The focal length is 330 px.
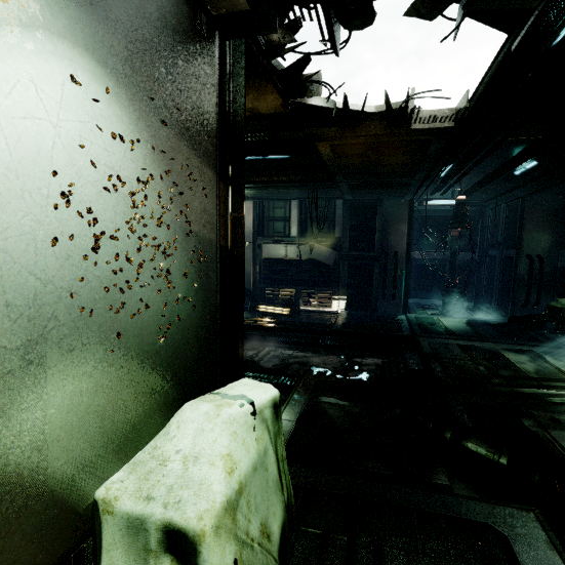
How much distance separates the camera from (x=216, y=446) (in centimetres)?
123

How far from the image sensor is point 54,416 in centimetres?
122

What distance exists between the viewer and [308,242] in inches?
516

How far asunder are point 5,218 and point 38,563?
3.94 ft

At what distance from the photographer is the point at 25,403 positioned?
112cm

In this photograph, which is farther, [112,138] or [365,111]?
[365,111]

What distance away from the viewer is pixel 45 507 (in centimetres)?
120

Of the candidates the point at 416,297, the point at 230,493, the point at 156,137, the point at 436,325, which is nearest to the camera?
the point at 230,493

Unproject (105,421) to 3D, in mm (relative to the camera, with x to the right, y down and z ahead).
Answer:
(-770, 608, 1451)

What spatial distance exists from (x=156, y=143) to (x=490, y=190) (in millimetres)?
14316

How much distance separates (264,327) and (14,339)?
9223mm

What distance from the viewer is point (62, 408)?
125 centimetres

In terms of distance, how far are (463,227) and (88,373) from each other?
13.5 metres

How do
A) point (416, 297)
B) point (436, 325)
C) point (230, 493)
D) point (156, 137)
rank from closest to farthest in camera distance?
point (230, 493)
point (156, 137)
point (436, 325)
point (416, 297)

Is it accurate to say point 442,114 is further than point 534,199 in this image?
No

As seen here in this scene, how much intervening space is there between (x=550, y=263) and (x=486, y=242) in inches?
154

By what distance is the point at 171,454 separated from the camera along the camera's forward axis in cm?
122

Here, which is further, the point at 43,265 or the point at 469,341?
the point at 469,341

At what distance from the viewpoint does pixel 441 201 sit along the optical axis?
14.3m

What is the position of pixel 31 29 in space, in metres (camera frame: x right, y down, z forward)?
(-0.80, -0.81, 1.10)

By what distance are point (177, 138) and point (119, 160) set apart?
50 centimetres

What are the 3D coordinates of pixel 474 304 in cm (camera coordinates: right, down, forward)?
(897, 101, 1497)

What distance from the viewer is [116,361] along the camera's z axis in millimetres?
1500
